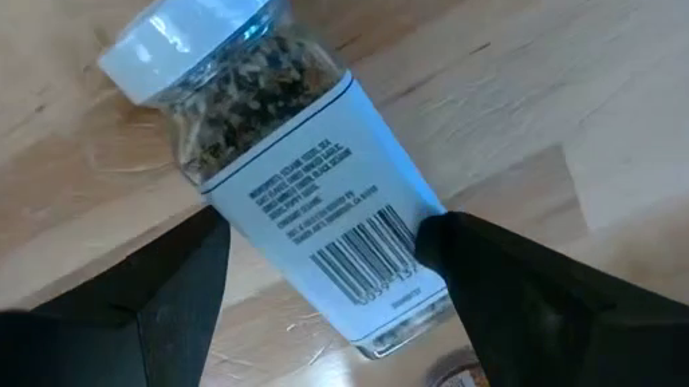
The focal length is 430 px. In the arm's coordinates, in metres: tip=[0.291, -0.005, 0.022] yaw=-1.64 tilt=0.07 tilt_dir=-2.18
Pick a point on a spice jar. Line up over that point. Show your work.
Spice jar: pixel (275, 160)
Spot straight below the gripper: (336, 220)
Gap right in the image ≈ -0.016 m
Gap up in the image ≈ 0.022 m
Image right, in the arm's axes = (cos(yaw), sin(yaw)) = (cos(-1.64), sin(-1.64)) = (-0.069, -0.998)
Image up, in the arm's axes = (-sin(yaw), cos(yaw)) = (0.998, -0.069)
Move = gap right * image right + gap up * image up = -0.016 * (-0.069, -0.998) + 0.022 * (0.998, -0.069) = (0.023, 0.014) m
New position = tip + move = (0.291, -0.005) + (0.023, 0.014) = (0.314, 0.009) m
Distance to move = sqrt(0.023^2 + 0.014^2) = 0.027 m
Lined up before moving (within 0.02 m)? 0.027 >= 0.02, so no
